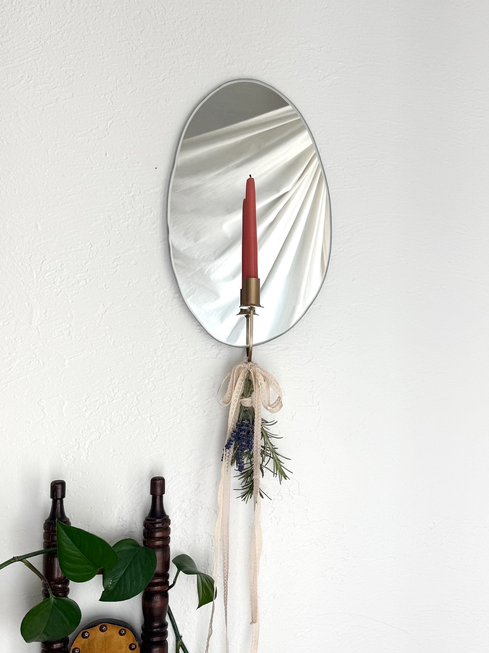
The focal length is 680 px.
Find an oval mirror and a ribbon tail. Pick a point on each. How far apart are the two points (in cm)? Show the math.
Oval mirror: pixel (217, 211), depth ≈ 105.9 cm
Ribbon tail: pixel (257, 524), depth ≈ 101.6 cm
Gap in the image plane ≈ 48.0 cm
Depth gap = 105.9 − 101.6 = 4.3 cm
Total distance = √(gap in the image plane² + depth gap²) = √(48.0² + 4.3²) = 48.2 cm
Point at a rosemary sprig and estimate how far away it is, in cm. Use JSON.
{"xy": [265, 452], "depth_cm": 104.7}
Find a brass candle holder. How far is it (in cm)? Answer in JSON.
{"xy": [249, 308], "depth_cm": 100.0}
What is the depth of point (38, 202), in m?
0.98
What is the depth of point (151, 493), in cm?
98.4
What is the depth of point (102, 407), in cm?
100.1
